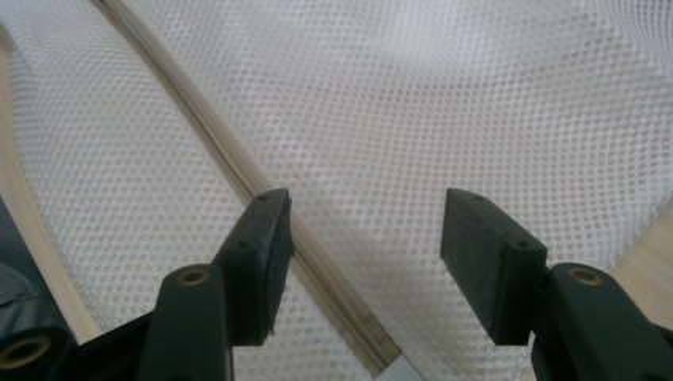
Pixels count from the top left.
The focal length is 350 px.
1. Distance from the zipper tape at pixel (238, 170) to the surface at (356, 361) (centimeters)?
10.3 cm
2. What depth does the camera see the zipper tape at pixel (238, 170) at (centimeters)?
17.2 cm
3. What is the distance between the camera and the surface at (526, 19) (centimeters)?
20.4 cm
